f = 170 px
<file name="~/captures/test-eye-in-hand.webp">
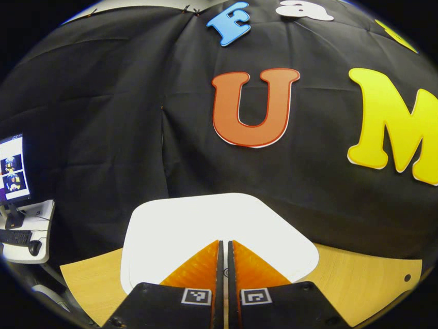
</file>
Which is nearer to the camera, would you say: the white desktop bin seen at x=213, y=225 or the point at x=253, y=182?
white desktop bin seen at x=213, y=225
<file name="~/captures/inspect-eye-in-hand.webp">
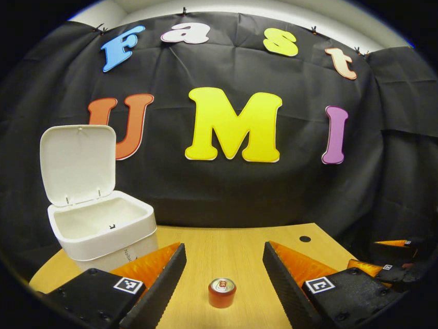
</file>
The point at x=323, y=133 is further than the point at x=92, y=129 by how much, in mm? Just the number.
301
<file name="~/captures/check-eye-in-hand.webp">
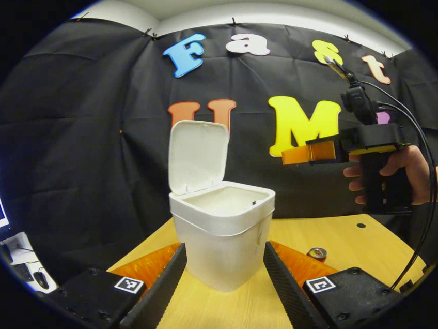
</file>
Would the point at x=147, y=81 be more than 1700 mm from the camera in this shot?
No.
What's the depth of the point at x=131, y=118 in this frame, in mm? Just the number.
709
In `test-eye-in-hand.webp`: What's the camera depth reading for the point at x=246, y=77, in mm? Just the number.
464
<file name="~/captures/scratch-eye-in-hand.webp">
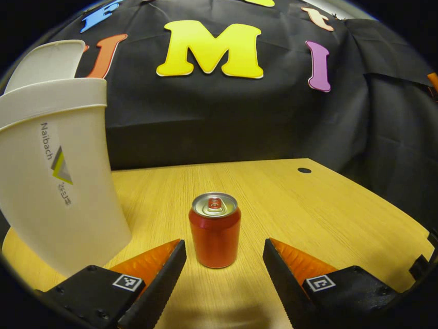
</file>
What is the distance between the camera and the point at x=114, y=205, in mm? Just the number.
195
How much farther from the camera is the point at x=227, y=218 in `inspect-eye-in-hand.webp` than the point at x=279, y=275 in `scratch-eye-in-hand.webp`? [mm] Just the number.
546
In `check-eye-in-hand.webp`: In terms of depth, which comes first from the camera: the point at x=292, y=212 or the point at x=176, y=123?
point at x=176, y=123
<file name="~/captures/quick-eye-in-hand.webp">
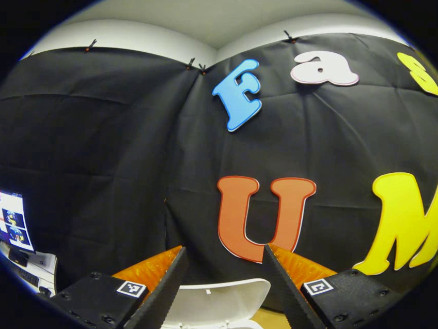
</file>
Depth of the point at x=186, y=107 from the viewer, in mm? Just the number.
727
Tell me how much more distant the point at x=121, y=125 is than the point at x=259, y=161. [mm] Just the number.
126
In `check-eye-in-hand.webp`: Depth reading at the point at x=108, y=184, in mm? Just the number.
666
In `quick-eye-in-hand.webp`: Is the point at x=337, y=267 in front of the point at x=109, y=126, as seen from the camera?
Yes.
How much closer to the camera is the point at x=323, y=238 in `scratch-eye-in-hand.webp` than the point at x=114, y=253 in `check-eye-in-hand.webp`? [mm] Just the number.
424
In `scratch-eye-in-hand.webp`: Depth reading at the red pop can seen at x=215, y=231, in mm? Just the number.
158
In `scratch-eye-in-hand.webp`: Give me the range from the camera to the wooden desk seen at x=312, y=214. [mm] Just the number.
288
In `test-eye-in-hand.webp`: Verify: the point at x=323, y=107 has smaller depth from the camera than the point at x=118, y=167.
Yes.
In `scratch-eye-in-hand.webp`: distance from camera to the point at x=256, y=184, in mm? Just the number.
426
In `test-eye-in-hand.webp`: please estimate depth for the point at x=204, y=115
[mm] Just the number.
584
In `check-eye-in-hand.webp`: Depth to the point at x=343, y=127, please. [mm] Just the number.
570
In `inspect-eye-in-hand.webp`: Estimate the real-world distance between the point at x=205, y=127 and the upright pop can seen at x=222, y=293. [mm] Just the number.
545
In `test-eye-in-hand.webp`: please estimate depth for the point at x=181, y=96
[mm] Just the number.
617
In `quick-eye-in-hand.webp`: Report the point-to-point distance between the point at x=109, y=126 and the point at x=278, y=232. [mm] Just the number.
736
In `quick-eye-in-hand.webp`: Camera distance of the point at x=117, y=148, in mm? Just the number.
579
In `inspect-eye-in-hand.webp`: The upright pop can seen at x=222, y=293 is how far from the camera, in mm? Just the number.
235
